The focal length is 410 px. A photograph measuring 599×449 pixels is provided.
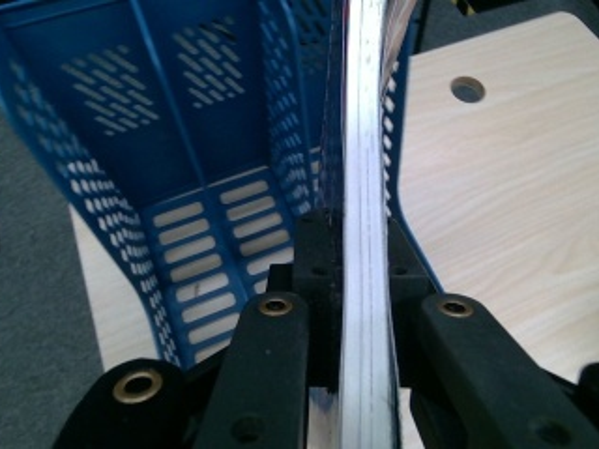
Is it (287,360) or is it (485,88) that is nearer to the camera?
(287,360)

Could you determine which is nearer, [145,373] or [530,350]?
[145,373]

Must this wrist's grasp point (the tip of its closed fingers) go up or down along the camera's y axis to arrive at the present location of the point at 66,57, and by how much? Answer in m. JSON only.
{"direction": "up", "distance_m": 0.127}

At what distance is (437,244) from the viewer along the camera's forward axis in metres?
0.48

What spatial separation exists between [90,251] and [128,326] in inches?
3.97

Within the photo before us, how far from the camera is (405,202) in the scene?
1.634ft

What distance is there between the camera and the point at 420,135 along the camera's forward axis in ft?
1.77

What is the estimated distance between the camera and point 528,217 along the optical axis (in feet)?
1.61

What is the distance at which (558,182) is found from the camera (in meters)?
0.51

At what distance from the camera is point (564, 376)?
16.39 inches

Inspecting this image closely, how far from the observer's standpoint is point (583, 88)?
0.58m

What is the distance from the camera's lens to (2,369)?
100.0 centimetres

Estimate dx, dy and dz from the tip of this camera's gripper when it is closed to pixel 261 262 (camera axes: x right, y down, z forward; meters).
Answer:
(-0.055, 0.036, 0.351)

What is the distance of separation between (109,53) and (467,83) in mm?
487

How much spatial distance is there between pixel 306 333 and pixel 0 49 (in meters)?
0.27

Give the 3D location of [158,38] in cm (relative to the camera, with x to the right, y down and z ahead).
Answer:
(-10.7, -14.2, 31.0)

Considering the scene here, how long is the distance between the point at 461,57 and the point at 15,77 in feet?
1.87

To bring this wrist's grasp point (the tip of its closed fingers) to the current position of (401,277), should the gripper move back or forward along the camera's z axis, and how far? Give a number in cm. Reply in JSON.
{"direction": "back", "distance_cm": 3.1}

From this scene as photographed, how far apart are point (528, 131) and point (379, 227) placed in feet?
1.87

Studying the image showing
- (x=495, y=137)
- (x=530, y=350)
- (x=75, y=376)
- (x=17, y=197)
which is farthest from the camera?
(x=17, y=197)

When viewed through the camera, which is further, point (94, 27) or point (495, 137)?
point (495, 137)

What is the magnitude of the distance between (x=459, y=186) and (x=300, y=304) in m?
0.48

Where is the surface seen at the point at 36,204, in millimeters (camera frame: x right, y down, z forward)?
(-758, -57, 1181)

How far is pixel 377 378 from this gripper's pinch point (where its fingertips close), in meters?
0.05

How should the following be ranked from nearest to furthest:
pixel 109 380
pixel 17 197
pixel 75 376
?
pixel 109 380 < pixel 75 376 < pixel 17 197

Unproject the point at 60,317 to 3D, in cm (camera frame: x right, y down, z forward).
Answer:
(-61.3, 23.8, 105.1)

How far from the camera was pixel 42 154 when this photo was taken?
0.803 ft
